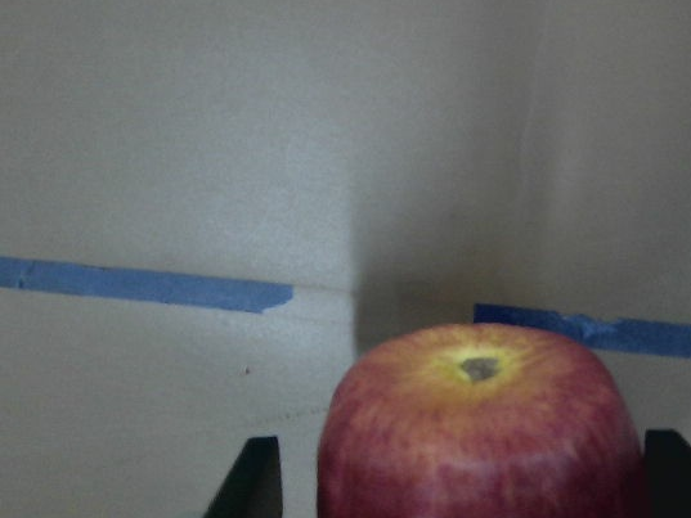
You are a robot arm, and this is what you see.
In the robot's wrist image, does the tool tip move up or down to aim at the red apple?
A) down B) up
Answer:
B) up
